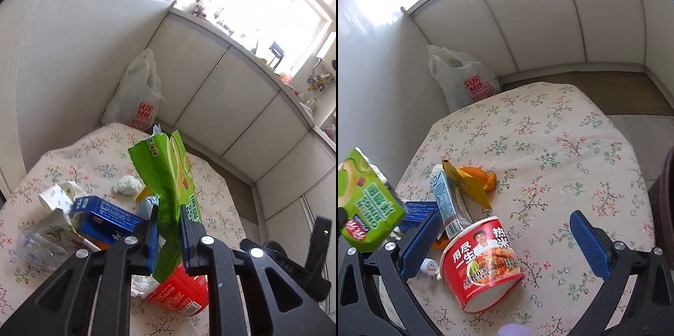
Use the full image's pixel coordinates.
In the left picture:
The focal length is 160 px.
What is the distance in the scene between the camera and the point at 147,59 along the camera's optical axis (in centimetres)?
66.8

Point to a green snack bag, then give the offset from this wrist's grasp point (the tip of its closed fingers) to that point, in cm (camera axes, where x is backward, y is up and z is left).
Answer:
(167, 175), offset (3.1, 3.2, 0.1)

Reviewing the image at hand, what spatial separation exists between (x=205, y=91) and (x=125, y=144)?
2.152 ft

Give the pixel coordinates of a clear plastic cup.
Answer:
(35, 248)

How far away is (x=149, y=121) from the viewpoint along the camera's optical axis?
88.7cm

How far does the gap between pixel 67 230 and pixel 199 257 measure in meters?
0.194

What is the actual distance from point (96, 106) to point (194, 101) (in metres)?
0.563

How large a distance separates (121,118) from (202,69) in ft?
1.748

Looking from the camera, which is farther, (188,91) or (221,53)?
(188,91)

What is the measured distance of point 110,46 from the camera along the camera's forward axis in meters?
0.446

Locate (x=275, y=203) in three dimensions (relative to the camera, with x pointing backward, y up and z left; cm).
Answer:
(-88.1, -23.4, -72.8)

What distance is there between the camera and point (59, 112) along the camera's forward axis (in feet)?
1.398

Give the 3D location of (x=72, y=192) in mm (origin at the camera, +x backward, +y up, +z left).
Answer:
(-250, -44, 174)

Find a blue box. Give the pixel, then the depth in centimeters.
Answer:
[105,214], 22.2 centimeters

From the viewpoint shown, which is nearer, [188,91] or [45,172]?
[45,172]

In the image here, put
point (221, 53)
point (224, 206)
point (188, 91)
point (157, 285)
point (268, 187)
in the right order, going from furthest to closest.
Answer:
point (268, 187)
point (188, 91)
point (221, 53)
point (224, 206)
point (157, 285)

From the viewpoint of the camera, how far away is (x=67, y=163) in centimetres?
31.0

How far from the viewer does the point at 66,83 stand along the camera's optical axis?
376 mm

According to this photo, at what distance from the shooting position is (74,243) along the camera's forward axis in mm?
194

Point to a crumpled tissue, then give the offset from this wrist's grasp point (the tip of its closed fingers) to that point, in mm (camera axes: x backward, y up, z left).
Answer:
[127,185], offset (-202, 1, 87)

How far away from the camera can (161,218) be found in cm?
10.2
